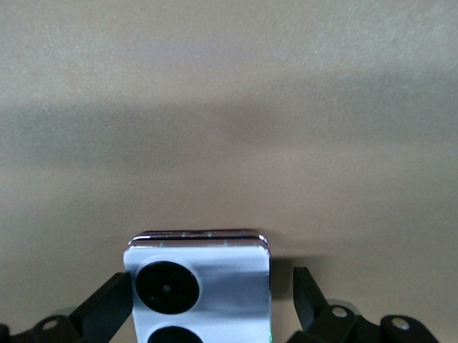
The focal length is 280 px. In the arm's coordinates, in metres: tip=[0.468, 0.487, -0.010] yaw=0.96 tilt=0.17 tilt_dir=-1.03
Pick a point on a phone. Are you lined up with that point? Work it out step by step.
Phone: at (198, 286)
Going straight down, the gripper lands at: (212, 273)
Offset right in the image: about -0.003 m
Offset up in the image: about 0.011 m, ignoring height (the point only appears below the landing spot because of the viewpoint)
Image right, in the arm's axes = (cos(yaw), sin(yaw)) = (cos(0.96), sin(0.96)) = (0.574, 0.819)
Image up, in the arm's axes = (-sin(yaw), cos(yaw)) = (-0.819, 0.574)
Move = offset right * image right + offset up * image up = -0.003 * (0.574, 0.819) + 0.011 * (-0.819, 0.574) = (-0.011, 0.004) m
Target = tip + move = (0.468, 0.487) + (-0.011, 0.004) = (0.457, 0.491) m
Distance to move = sqrt((-0.011)^2 + 0.004^2) = 0.012 m
Lined up (within 0.02 m)? 0.012 < 0.02, so yes
